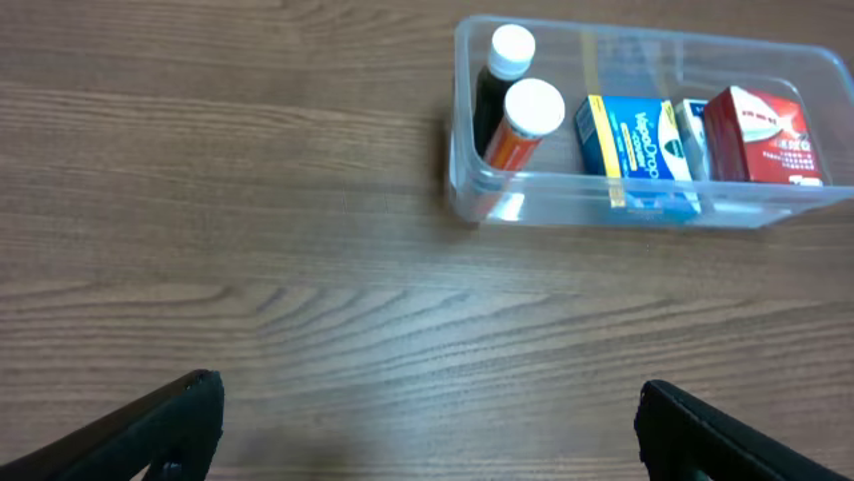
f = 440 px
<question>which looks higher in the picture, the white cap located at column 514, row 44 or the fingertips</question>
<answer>The white cap located at column 514, row 44.</answer>
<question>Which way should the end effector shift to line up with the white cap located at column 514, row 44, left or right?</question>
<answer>Right.</answer>
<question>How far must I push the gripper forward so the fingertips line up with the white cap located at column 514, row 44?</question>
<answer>About 24.0 cm.</answer>
